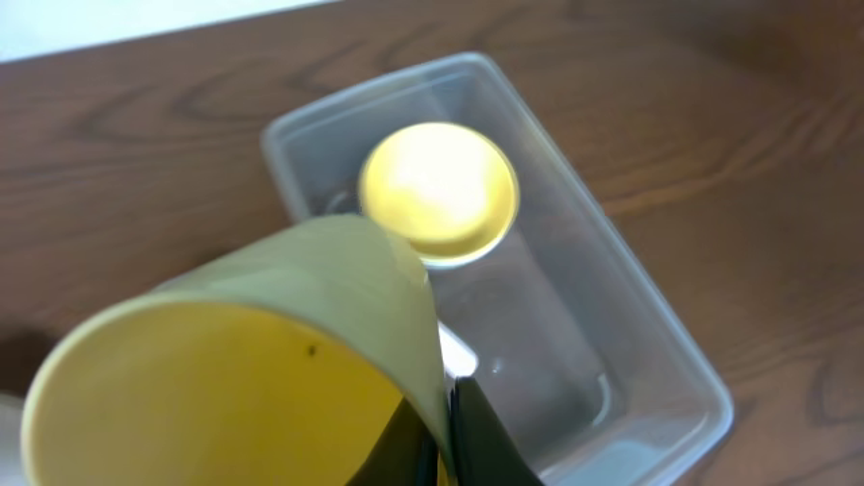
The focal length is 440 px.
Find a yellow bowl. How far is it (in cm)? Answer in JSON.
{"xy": [439, 186], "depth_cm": 36.8}
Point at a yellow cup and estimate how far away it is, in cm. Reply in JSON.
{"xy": [176, 419], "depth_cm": 10.4}
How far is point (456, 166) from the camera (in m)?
0.372
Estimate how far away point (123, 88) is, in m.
0.416
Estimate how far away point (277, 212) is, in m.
0.386
